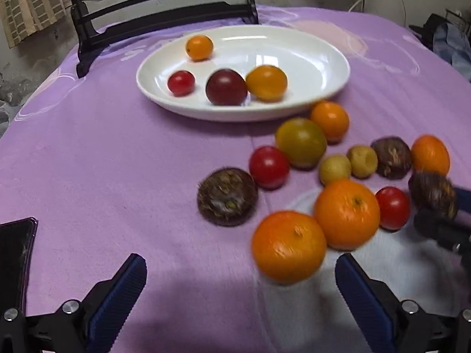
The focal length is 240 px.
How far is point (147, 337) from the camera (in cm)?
12.1
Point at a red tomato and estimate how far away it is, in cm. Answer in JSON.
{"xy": [180, 83], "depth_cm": 23.5}
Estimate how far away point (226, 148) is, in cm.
20.7
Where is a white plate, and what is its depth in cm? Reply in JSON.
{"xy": [316, 63], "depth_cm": 28.3}
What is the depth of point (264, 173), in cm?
16.6
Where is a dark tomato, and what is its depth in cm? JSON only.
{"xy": [225, 86], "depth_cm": 20.2}
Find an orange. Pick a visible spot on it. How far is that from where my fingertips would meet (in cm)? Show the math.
Where the fingertips would meet: pixel (239, 253), depth ~ 13.1 cm
Orange: pixel (289, 246), depth ~ 12.3 cm
Ahead = object depth - fingertip depth = 12.3 - 13.1 = -0.8 cm
Right of the fingertips ~ 2.6 cm
Down from the fingertips ~ -0.5 cm
Total distance = sqrt(ahead**2 + right**2 + down**2) = sqrt((-0.8)**2 + 2.6**2 + (-0.5)**2) = 2.8 cm
